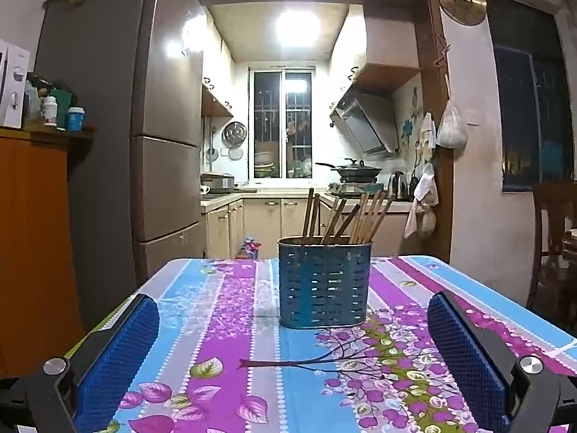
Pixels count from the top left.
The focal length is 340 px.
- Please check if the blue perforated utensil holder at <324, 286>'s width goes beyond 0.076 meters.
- yes
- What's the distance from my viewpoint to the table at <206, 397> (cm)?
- 32.6 centimeters
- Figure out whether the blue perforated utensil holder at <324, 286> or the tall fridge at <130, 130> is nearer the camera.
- the blue perforated utensil holder
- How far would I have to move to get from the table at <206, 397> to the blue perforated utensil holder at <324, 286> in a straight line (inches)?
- 10.0 inches
